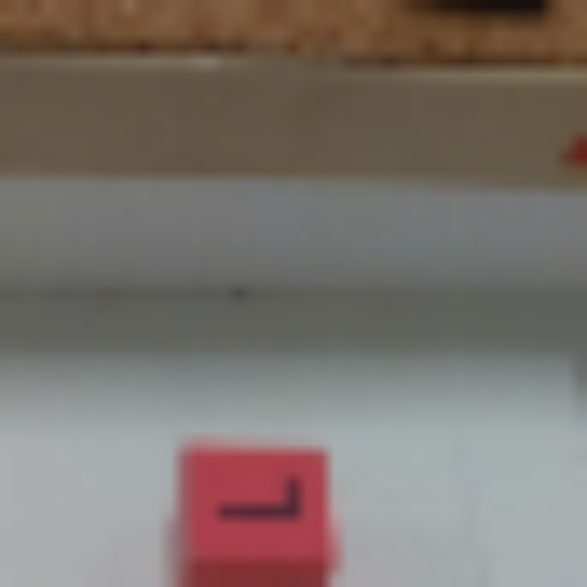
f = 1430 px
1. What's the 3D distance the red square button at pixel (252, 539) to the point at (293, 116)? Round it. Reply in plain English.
It comes to 0.10m.
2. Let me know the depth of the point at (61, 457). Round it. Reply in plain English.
0.38m or so.
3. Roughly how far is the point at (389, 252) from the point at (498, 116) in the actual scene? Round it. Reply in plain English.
That's roughly 0.08m.
